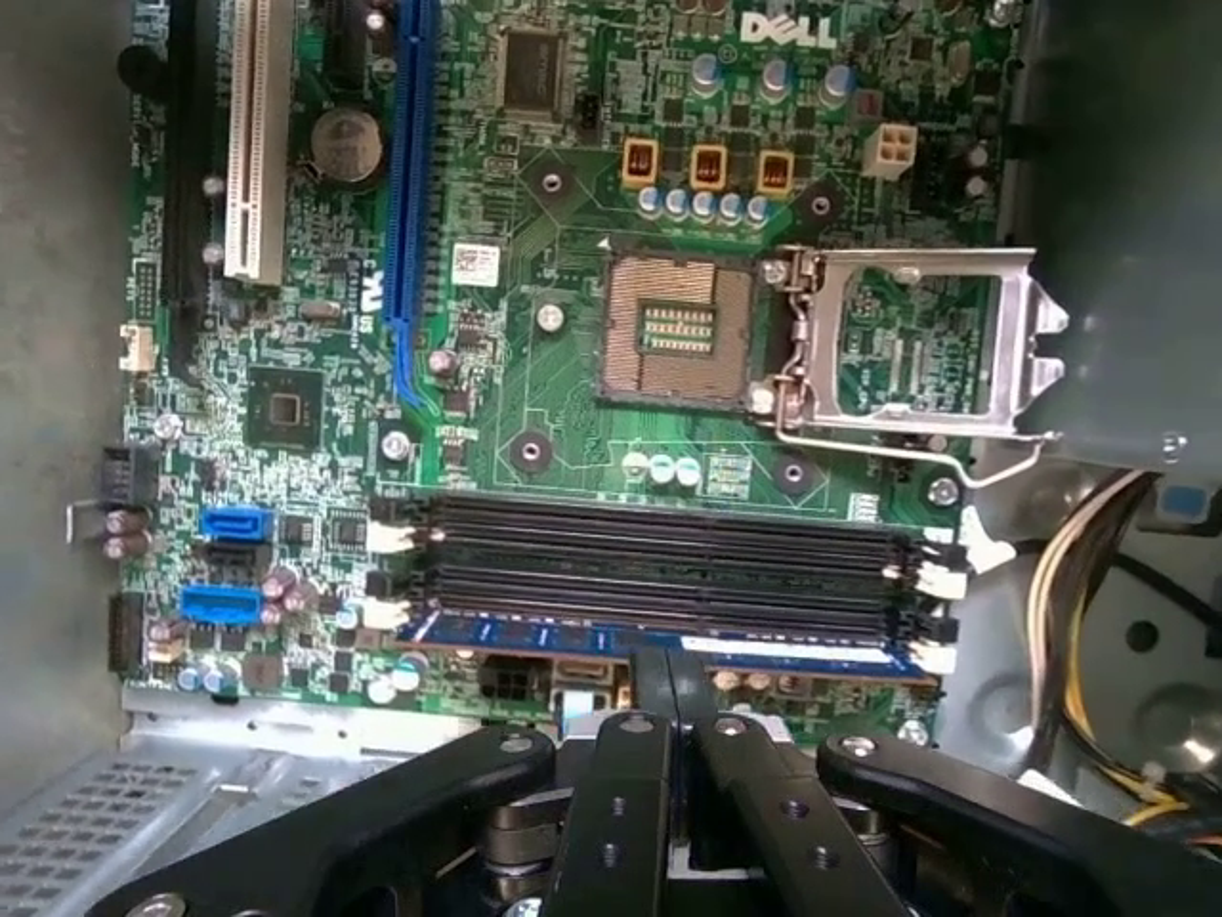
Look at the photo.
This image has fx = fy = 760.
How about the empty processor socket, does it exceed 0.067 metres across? Nope.
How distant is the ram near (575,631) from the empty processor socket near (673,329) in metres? 0.087 metres.
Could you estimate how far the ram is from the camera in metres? 0.205 metres.
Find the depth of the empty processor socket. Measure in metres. 0.211 metres.
